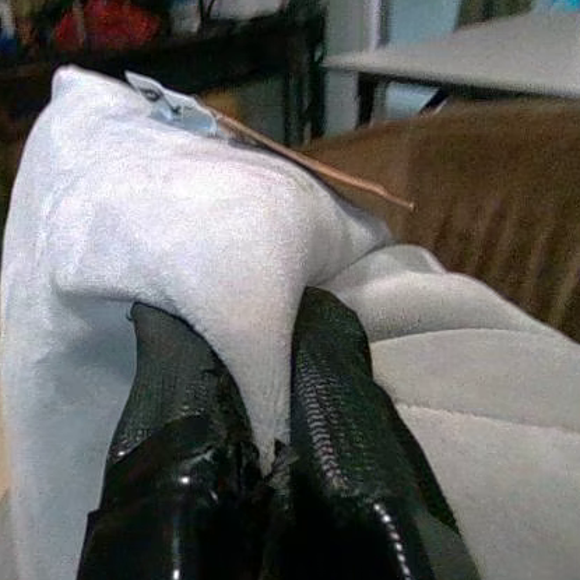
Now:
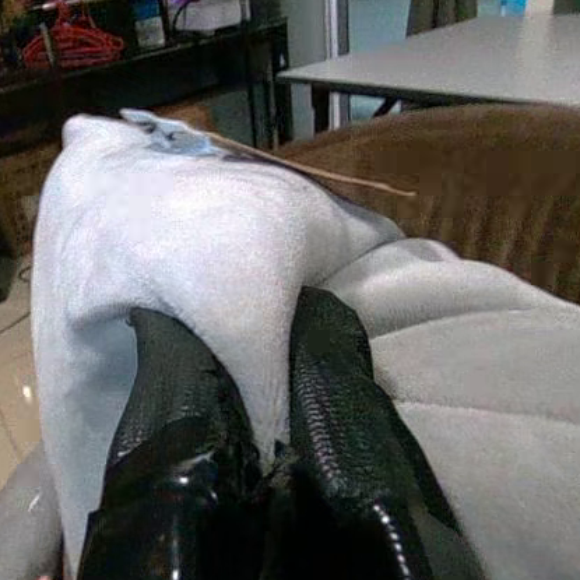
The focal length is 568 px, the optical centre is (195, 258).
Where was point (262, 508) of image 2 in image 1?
on the gripper
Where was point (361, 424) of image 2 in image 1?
on the gripper
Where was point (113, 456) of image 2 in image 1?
on the gripper
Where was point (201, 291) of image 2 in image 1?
moved
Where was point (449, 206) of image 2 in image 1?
[510, 210]
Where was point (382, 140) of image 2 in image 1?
[437, 135]
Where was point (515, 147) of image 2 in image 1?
out of view
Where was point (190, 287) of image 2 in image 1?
moved
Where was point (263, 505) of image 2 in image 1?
on the gripper
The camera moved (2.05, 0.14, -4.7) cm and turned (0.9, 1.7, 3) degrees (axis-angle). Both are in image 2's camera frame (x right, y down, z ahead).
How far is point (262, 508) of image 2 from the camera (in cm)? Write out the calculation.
Same point in image 1: it moves with the camera, so can't triangulate
Depth ~ 6.1 cm
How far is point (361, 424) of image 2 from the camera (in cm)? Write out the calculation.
Same point in image 1: it moves with the camera, so can't triangulate
Depth ~ 6.0 cm
